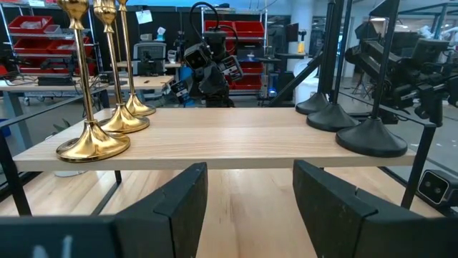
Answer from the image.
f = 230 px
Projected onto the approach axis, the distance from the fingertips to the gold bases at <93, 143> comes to 105 millimeters.
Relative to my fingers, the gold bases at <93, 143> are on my left.
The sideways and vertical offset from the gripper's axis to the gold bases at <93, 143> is 141 millimeters left and 31 millimeters down.
